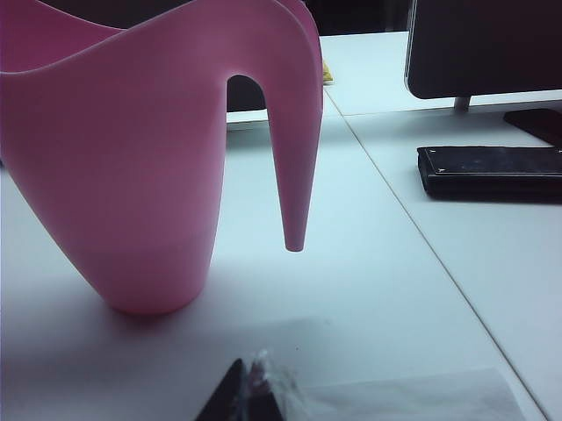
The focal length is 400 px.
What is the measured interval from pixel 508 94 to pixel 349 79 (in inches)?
12.03

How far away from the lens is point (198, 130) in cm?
20.9

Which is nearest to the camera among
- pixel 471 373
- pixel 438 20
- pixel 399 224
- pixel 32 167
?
pixel 32 167

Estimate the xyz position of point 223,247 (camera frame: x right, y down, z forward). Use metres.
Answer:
(-0.058, 0.036, 0.371)

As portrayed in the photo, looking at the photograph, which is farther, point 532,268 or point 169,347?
point 532,268

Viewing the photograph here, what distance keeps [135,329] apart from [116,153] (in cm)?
15.2

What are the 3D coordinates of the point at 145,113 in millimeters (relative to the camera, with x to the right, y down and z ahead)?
(-65, -44, 186)

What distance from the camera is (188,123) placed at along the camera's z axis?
20.1 centimetres

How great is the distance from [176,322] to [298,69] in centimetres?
20.3

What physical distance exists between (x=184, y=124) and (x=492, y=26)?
56.9 centimetres

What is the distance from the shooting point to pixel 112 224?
0.225 m

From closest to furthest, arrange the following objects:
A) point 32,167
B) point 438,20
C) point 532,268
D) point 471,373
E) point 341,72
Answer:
1. point 32,167
2. point 471,373
3. point 532,268
4. point 438,20
5. point 341,72

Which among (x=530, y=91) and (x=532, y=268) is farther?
(x=530, y=91)

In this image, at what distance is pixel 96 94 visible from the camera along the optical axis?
0.575ft

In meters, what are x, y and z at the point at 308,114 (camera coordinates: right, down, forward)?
(0.011, -0.048, 0.202)

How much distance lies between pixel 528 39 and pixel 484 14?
0.083 m

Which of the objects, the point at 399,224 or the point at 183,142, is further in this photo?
the point at 399,224

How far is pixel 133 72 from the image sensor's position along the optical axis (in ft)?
0.565

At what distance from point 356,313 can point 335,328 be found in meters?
0.022

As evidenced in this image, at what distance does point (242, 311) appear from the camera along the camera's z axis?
30.1 cm

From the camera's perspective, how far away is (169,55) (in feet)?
0.564

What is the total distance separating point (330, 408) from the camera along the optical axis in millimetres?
233

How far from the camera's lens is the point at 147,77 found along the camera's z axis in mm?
175
